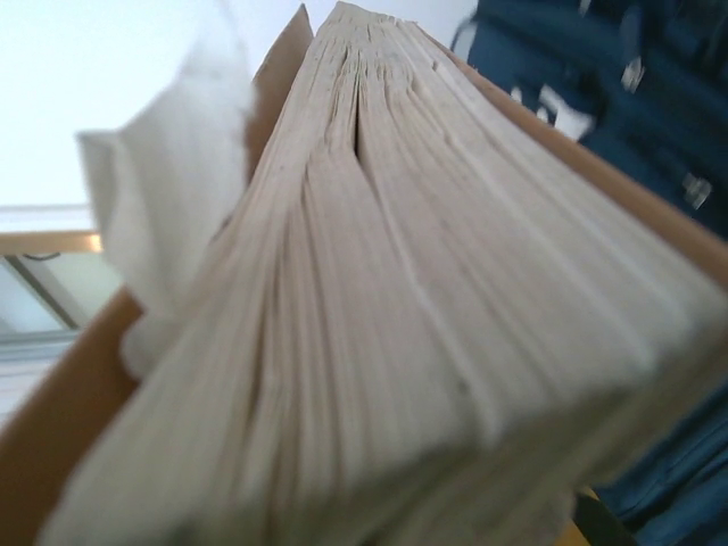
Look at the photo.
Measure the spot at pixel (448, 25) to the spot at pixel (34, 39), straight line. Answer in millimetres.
My estimate is 423 mm.
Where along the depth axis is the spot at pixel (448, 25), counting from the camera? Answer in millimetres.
Approximately 498 mm.
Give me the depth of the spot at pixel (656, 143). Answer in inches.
It's 9.2 in away.
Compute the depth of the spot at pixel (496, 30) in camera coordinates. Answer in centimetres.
The spot at pixel (496, 30) sits about 35.8 cm away.
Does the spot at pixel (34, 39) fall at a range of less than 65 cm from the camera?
yes
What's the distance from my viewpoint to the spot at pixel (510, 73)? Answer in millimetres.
Approximately 350 mm.
